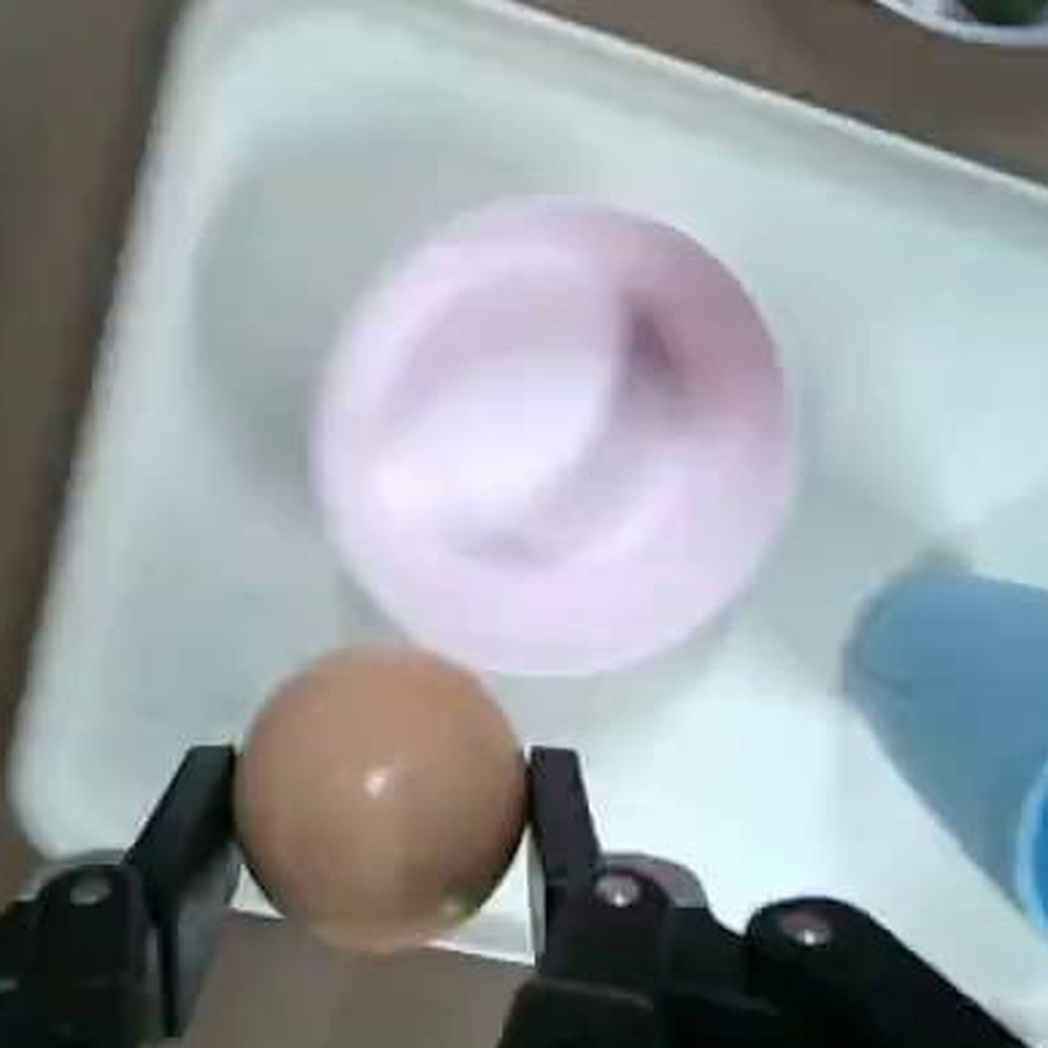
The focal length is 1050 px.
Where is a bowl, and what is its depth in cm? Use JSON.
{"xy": [555, 433], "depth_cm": 28.6}
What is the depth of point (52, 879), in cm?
11.0
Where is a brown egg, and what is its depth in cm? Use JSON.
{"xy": [379, 795], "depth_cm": 13.7}
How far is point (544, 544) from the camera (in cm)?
29.0
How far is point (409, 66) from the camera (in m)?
0.27
